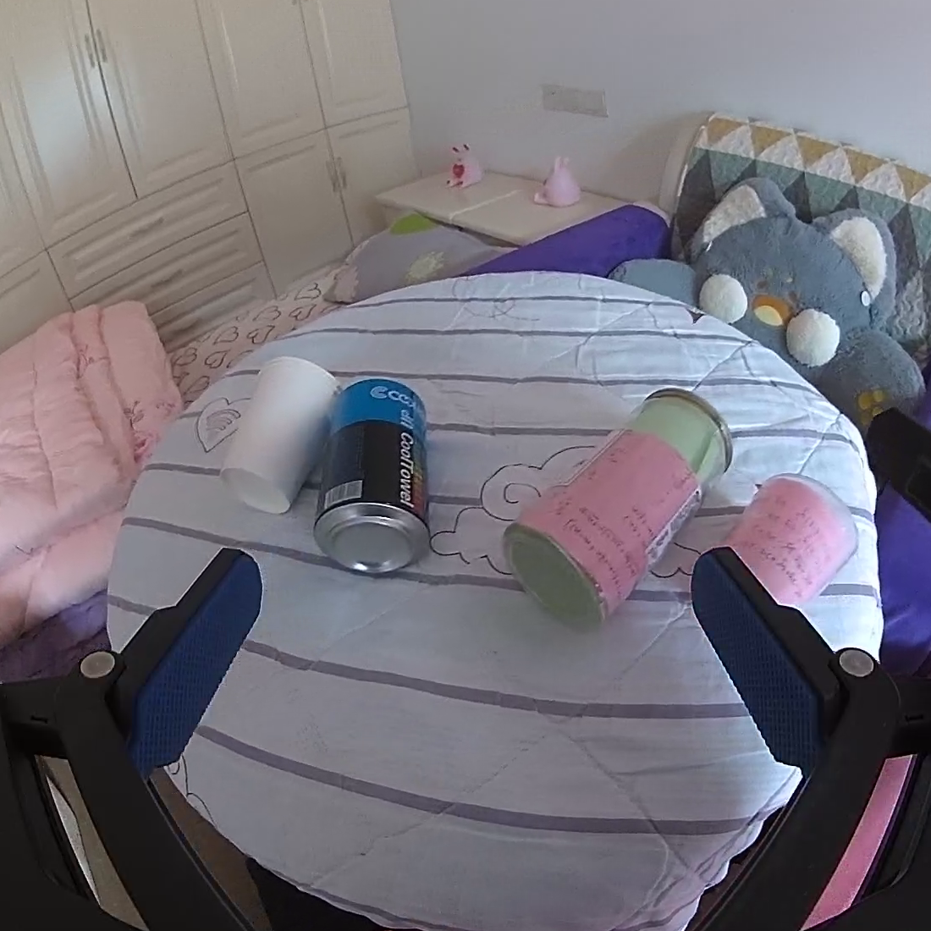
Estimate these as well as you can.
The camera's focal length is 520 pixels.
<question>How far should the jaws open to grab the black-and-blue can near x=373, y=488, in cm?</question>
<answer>roughly 6.0 centimeters</answer>
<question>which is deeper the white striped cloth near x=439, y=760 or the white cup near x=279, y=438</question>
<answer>The white cup.</answer>
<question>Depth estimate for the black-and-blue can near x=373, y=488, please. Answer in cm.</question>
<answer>26.9 centimeters.</answer>
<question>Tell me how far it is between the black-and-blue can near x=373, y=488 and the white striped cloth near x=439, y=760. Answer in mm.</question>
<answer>My estimate is 143 millimeters.</answer>
